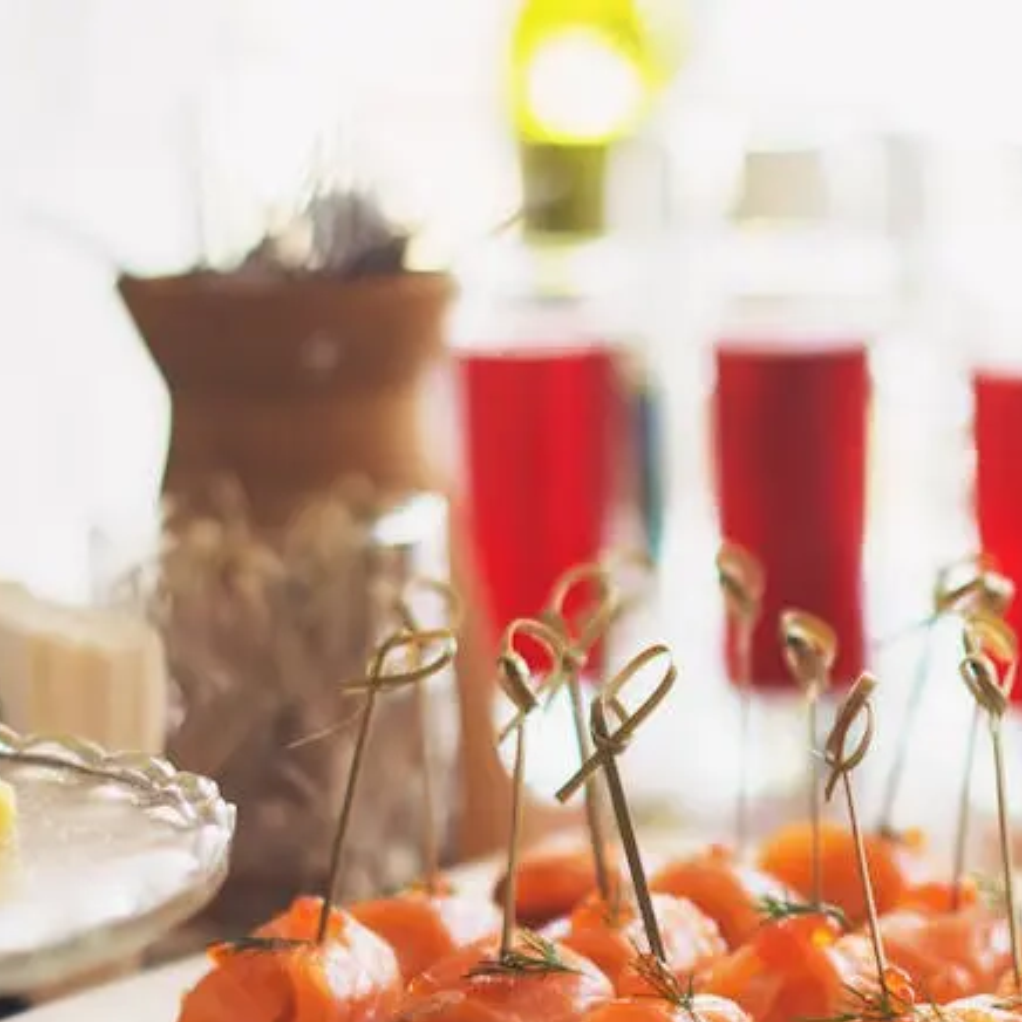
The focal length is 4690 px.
Q1. Seen from the camera, which is farther off, the dill sprig garnish @ 873,1009 or the spot at 198,305?
A1. spot at 198,305

Q2. What's the straight distance from the dill sprig garnish @ 873,1009 over to the wooden cocktail skewer @ 995,709, in millimetres? No need to be exact.
A2. 67

Q3. From the spot at 198,305, how far is the spot at 802,430, in millimetres? No need to be exact.
A3. 242

Q4. Work out how far the wooden cocktail skewer @ 995,709 is from the camera's viewpoint. Use millimetres. No need to be exact.
A4. 930

Q5. How far is the spot at 1009,505 away from the spot at 498,1006, in millimetres? No need to be exact.
A5. 436

Q6. Which of the spot at 498,1006 and the spot at 802,430 is at the front, depth-wise?
A6. spot at 498,1006

Q7. Compute the depth of the spot at 1009,505 in camera coordinates. Use millimetres. No need to be exact.
A7. 1337

